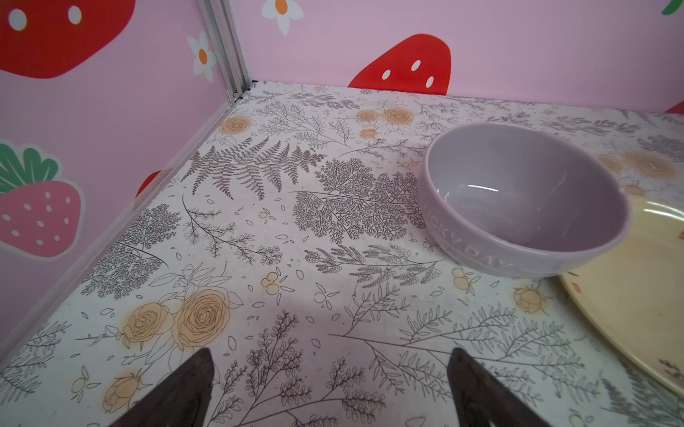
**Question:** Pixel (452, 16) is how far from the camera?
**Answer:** About 283 millimetres.

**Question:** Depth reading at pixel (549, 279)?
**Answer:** About 166 millimetres.

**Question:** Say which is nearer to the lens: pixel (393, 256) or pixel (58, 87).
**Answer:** Pixel (393, 256).

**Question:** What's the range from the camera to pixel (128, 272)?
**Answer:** About 195 millimetres.

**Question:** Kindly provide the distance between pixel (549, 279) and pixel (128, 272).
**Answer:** About 320 millimetres.

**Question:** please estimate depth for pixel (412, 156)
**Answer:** About 259 millimetres.

